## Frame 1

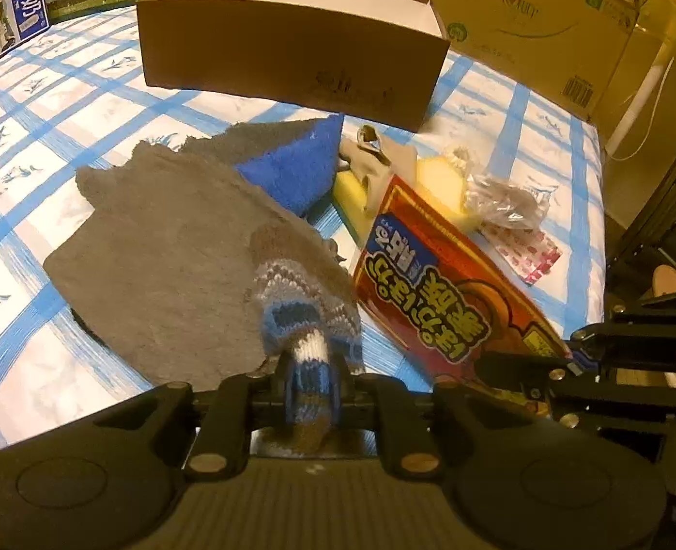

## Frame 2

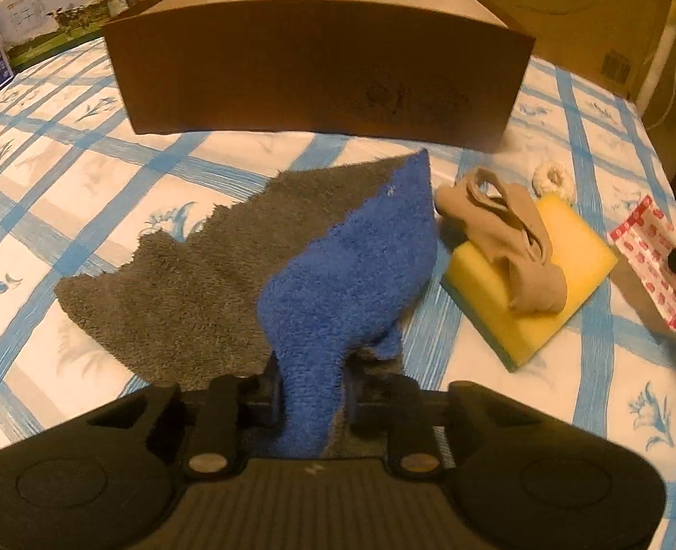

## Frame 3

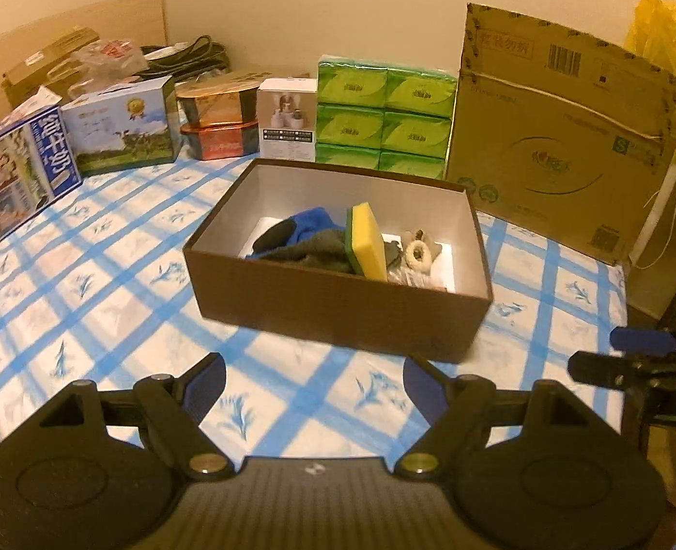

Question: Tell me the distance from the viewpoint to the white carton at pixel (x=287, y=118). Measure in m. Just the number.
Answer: 0.694

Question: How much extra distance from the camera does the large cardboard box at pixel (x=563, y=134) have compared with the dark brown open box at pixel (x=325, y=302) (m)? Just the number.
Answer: 0.109

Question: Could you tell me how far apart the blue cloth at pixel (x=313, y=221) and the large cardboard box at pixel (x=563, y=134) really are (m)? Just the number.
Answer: 0.452

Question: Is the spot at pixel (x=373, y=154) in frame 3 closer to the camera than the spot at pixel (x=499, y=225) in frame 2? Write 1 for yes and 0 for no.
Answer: 0

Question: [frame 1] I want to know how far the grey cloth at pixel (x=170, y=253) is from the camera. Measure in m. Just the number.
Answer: 0.197

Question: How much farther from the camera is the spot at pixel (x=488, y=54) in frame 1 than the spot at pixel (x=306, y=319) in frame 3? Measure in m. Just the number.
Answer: 0.141

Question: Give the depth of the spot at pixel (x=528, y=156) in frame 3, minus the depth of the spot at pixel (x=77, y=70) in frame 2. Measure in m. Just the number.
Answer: 0.153

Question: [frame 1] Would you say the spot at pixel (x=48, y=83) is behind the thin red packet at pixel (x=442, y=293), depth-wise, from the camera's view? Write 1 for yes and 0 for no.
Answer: 1

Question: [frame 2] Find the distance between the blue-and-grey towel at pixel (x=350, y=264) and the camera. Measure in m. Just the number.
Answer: 0.165

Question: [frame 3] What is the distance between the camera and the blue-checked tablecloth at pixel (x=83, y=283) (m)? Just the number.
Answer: 0.476

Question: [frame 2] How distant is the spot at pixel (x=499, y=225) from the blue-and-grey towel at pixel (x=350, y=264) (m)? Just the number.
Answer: 0.084

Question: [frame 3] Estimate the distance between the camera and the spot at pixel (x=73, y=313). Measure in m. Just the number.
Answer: 0.429

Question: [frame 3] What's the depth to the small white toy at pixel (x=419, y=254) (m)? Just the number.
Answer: 0.533

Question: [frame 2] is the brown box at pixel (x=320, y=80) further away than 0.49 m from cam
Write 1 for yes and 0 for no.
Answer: 0

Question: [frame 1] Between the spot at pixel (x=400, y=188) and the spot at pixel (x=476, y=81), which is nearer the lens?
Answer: spot at pixel (x=400, y=188)

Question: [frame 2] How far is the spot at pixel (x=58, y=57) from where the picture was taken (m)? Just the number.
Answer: 0.475

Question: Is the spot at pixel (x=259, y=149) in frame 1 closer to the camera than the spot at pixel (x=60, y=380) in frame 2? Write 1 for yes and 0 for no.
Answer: 0

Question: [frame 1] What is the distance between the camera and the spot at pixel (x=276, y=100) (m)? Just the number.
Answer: 0.364

